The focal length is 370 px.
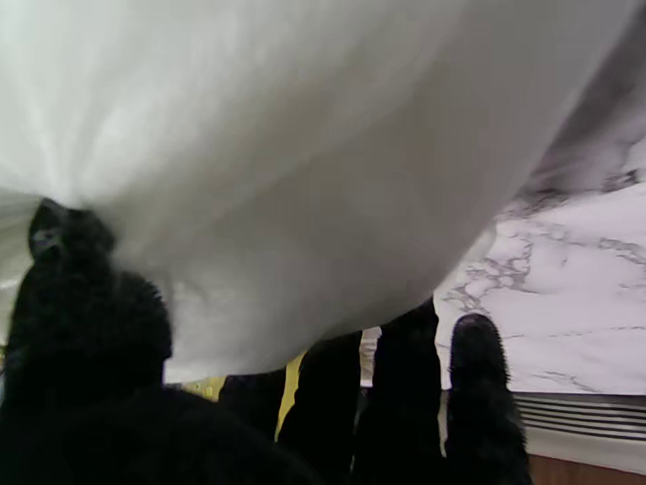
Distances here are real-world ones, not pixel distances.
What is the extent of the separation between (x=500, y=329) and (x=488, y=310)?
0.034 metres

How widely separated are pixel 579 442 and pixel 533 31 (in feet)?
1.329

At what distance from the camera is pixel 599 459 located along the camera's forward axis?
332mm

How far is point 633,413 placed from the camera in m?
0.333

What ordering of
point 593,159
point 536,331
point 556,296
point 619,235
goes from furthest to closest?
point 536,331 → point 556,296 → point 619,235 → point 593,159

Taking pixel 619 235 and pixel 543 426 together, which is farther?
pixel 543 426

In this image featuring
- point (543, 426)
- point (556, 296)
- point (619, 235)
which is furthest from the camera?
point (543, 426)

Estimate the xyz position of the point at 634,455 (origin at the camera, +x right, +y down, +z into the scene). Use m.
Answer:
(0.275, 0.187, 0.320)

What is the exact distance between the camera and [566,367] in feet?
0.978

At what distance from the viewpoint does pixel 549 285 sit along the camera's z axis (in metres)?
0.208

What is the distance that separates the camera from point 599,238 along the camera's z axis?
16.8 cm

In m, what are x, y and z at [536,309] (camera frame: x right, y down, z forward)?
(0.134, 0.042, 0.233)

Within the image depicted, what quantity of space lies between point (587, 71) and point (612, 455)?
0.381 meters

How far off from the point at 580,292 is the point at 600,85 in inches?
5.33

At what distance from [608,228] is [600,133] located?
0.056 m

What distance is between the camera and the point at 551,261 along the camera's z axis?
0.621 feet

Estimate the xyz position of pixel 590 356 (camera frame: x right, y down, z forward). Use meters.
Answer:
(0.198, 0.085, 0.274)

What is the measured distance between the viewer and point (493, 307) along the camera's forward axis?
0.797ft

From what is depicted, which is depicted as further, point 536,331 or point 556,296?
point 536,331

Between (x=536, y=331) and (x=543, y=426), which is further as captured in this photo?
(x=543, y=426)

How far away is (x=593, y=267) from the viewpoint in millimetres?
186

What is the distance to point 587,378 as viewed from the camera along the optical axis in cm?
30.7

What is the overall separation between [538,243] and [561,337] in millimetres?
119
